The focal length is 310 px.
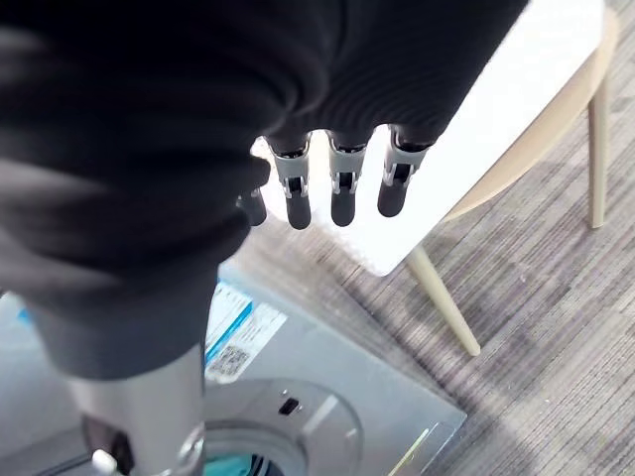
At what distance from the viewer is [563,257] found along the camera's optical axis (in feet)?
1.77

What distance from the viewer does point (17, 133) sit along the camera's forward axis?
1.66 inches

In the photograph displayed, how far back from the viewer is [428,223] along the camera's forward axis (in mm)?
268

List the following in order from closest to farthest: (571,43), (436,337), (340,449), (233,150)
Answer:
1. (233,150)
2. (571,43)
3. (340,449)
4. (436,337)

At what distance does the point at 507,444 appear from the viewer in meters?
0.45

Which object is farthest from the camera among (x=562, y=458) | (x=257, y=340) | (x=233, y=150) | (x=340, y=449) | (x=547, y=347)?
(x=547, y=347)

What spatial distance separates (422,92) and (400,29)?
0.02 m

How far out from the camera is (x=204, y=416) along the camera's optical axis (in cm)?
21.4

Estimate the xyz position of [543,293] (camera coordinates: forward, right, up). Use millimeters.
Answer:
(530, 405, -66)

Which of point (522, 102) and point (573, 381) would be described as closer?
point (522, 102)

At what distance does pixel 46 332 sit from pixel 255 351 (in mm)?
155

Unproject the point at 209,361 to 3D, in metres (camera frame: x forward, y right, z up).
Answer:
(0.193, -0.057, -0.066)

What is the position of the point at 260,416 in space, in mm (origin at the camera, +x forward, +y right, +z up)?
(243, -32, -126)

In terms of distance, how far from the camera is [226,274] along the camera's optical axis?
6.81 inches

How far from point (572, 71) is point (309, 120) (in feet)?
0.98

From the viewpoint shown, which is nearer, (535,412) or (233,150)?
(233,150)

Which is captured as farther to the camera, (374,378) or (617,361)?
(617,361)

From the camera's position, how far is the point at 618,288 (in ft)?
1.55

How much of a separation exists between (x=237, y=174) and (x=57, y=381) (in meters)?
0.21

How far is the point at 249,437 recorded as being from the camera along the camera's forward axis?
249 millimetres

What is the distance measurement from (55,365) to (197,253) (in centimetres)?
4.0

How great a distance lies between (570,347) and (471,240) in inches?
10.09

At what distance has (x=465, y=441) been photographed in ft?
1.59
